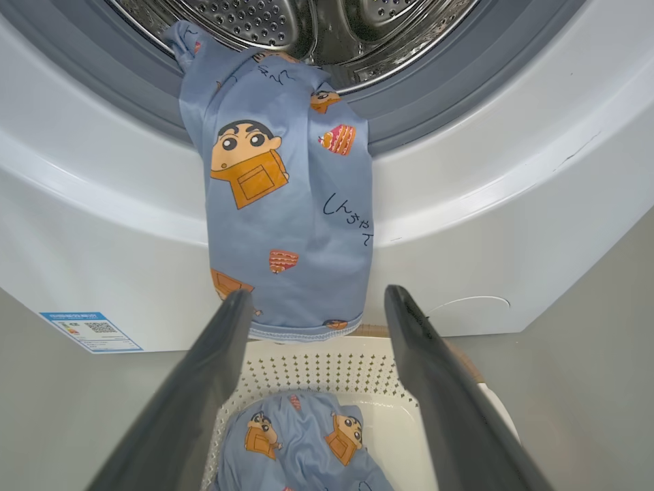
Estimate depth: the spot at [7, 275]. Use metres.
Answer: 0.278 metres.
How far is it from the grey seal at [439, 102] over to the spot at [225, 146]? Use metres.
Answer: 0.130 metres.
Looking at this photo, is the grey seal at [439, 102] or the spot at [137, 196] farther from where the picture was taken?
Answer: The spot at [137, 196].
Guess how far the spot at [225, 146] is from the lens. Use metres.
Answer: 0.198 metres.
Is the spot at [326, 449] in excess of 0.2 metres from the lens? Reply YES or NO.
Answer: YES.
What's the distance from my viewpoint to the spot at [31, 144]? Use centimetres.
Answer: 20.1 centimetres.
